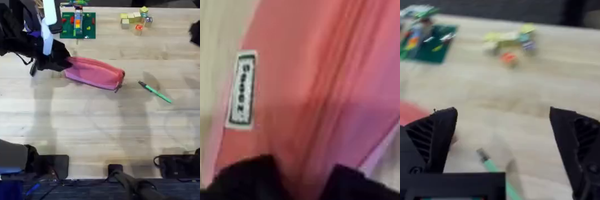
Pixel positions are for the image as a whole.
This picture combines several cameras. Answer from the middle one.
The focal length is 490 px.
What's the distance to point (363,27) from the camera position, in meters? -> 0.189
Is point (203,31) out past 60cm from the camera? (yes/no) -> no
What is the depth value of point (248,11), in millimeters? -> 280
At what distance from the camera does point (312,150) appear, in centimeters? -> 18.3
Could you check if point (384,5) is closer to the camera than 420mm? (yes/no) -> yes
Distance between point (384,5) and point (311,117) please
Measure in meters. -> 0.048
